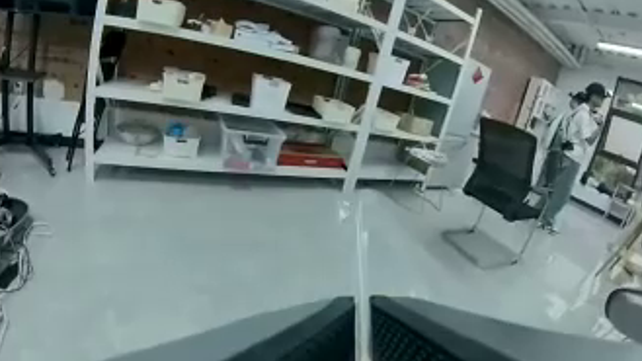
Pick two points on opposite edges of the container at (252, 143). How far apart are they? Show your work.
Physical span ≈ 39.3 cm
Edge pixels: (223, 143), (281, 143)
Span in pixels = 281 - 223 = 58 px
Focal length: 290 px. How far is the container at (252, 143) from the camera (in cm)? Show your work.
Distance = focal length · physical span / span in pixels = 290 · 39.3 / 58 = 196.5 cm
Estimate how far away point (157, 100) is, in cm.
159.3
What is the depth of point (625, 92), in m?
4.21
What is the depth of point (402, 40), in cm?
239.8
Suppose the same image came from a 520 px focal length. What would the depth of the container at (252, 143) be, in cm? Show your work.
Distance = focal length · physical span / span in pixels = 520 · 39.3 / 58 = 352.3 cm
